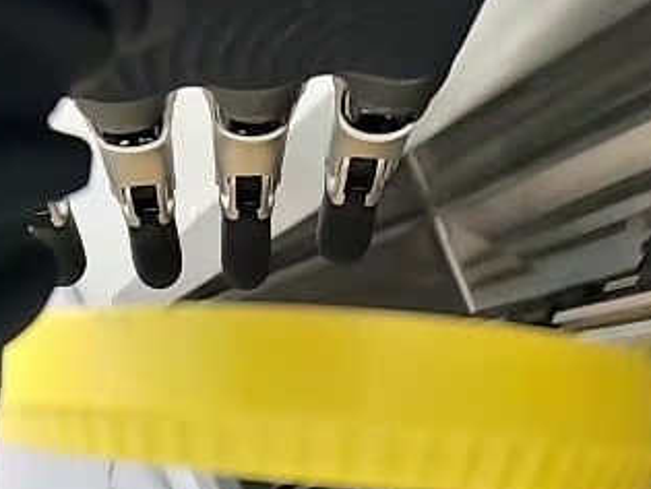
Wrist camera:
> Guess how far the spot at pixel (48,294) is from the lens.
Approximately 2.6 in
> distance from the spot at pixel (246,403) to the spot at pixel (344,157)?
Approximately 2.2 in
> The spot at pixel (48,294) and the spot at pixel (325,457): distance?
Approximately 3.4 in
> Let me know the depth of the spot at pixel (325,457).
Approximately 5.4 in
